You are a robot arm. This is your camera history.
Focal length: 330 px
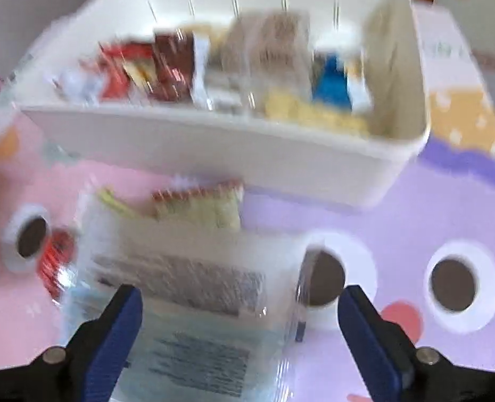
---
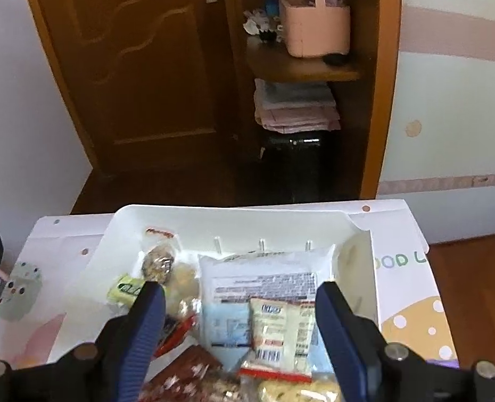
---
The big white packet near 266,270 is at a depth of 32.0 centimeters.
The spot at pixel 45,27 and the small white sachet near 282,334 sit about 153.0 centimeters from each other.
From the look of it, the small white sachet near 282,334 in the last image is 28.4 centimeters from the camera.
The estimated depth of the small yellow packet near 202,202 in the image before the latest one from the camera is 22.4 centimeters.
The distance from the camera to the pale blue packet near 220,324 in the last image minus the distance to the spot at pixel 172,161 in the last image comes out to -134.3 centimeters.
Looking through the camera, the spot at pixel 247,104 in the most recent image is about 141.8 centimeters away.
